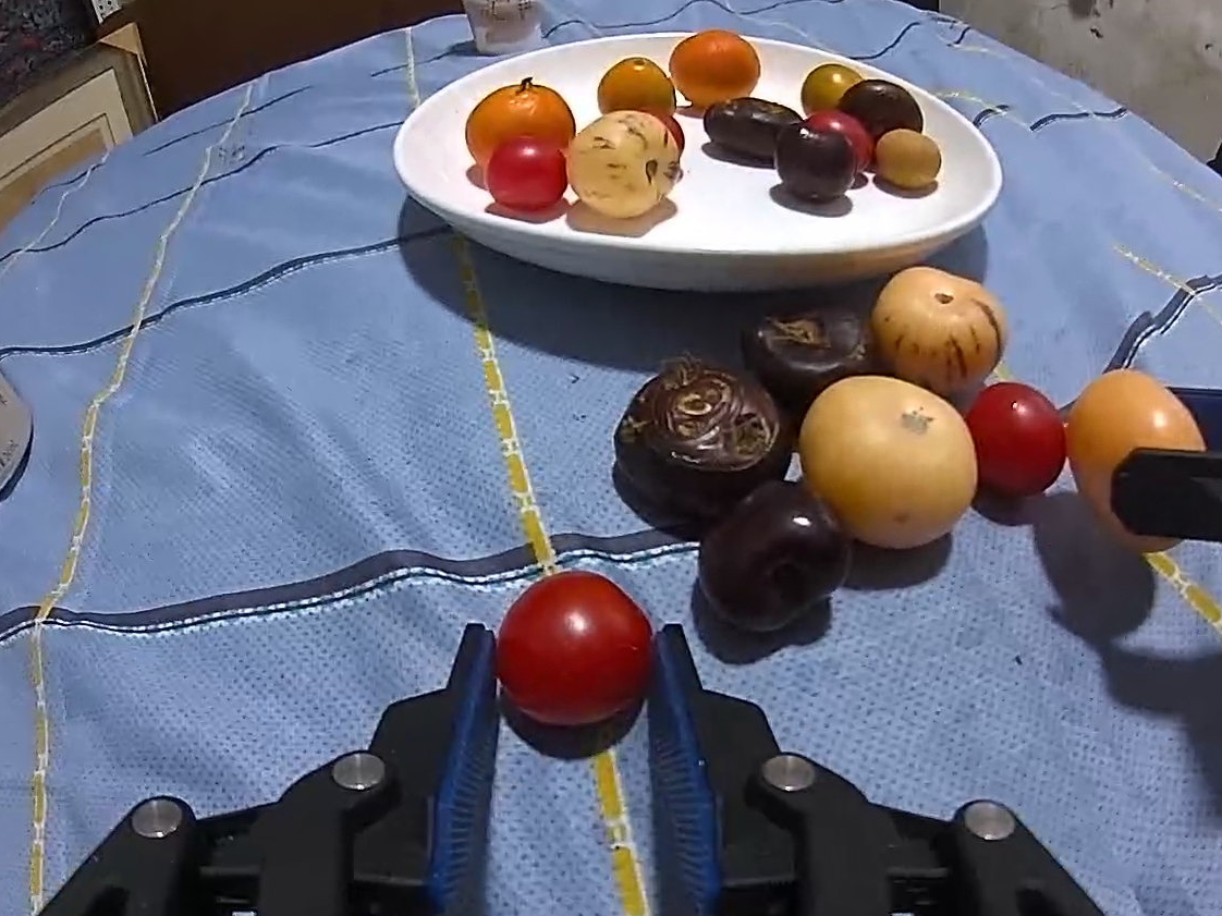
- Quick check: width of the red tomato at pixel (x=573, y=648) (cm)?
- About 2.9 centimetres
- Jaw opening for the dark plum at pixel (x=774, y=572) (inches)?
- About 1.2 inches
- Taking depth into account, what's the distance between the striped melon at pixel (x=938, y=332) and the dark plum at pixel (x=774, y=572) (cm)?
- About 8.7 centimetres
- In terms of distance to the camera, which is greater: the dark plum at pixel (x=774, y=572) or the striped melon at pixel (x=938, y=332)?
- The striped melon
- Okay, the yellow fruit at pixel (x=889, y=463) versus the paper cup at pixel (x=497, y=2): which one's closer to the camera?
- The yellow fruit
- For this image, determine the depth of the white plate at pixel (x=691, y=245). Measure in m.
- About 0.169 metres
